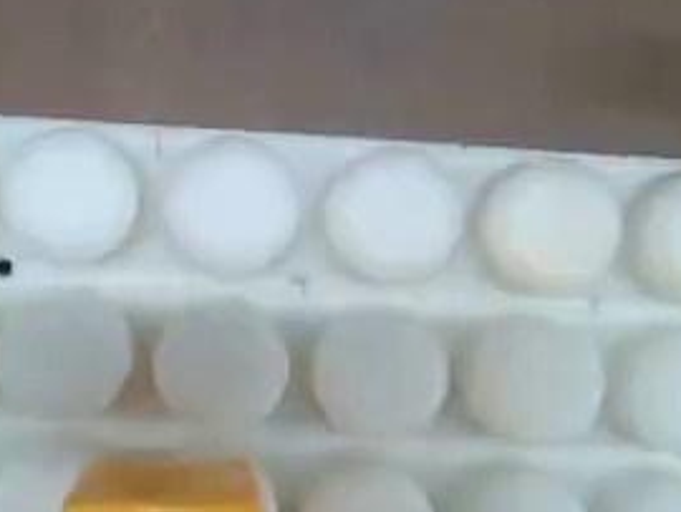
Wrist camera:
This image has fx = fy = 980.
**Question:** The point at <505, 26> and the point at <286, 291>: which is further from the camera?
**Answer:** The point at <505, 26>.

**Question:** Is the gap between the camera and the point at <553, 382> smaller than 300 millimetres? Reply YES or NO.
**Answer:** YES.

**Question:** From where the camera stands, is the point at <419, 215> or the point at <394, 127> closer?
**Answer:** The point at <419, 215>.

